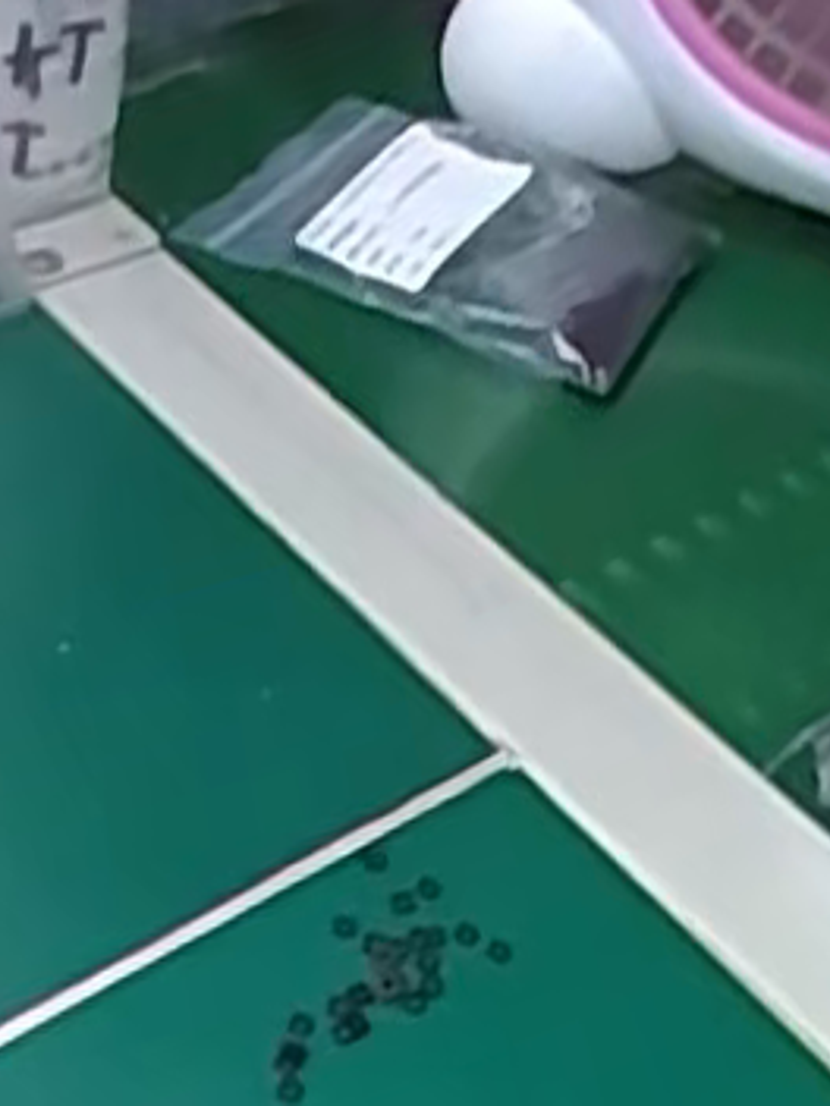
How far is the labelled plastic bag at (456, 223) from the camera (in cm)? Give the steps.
Edges: (170, 234), (714, 244)
Real span ≈ 15.3 cm
Span in the image = sqrt((714 - 170)^2 + (244 - 234)^2) = 544 px
Focal length ≈ 2050 px
Depth = focal length * real span / span in the image = 2050 * 15.3 / 544 = 57.7 cm
